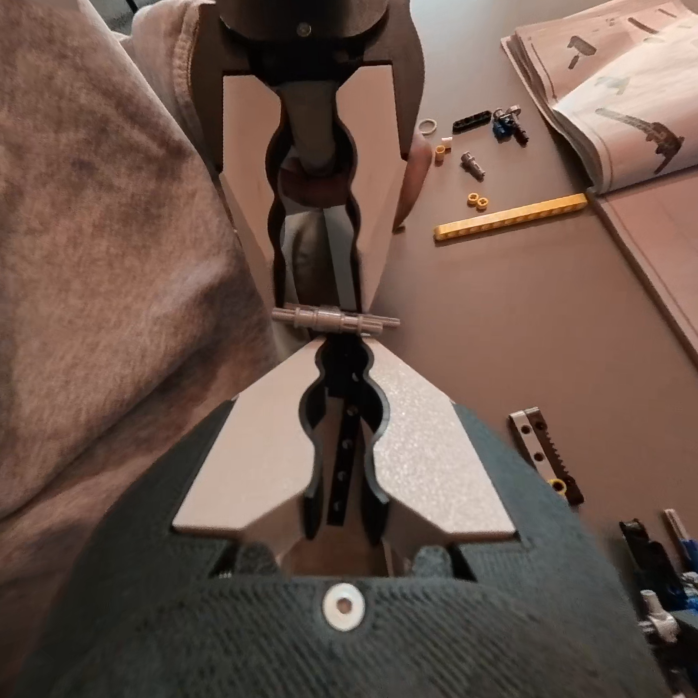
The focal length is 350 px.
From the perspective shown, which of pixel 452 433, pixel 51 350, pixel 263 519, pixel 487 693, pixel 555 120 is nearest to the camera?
pixel 487 693

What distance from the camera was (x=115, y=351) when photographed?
18.6cm

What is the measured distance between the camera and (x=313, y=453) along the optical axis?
0.078 meters

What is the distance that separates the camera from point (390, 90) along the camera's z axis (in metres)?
0.152

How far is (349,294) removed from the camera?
26.5 cm

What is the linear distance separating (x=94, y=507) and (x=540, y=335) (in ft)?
0.919

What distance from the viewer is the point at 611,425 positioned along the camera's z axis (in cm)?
20.2

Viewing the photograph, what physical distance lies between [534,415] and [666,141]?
20.0 centimetres

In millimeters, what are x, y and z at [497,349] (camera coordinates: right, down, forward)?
(97, 2, 231)

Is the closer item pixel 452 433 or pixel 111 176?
pixel 452 433

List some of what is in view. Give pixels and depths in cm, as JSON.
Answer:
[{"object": "black holed beam", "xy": [343, 449], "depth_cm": 14.2}, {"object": "open instruction booklet", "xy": [650, 74], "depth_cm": 26.6}, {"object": "grey axle", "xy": [335, 320], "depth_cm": 12.4}, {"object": "long yellow beam", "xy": [511, 216], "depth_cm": 25.5}]

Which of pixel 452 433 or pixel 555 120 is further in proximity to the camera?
pixel 555 120

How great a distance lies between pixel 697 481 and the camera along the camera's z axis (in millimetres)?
184

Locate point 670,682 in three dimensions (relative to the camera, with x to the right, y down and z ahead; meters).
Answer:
(0.144, 0.150, 0.151)

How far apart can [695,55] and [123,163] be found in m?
0.392

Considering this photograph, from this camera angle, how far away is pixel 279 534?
6.6 centimetres

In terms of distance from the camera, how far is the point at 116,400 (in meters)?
0.180

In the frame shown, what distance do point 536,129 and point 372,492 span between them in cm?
32.9
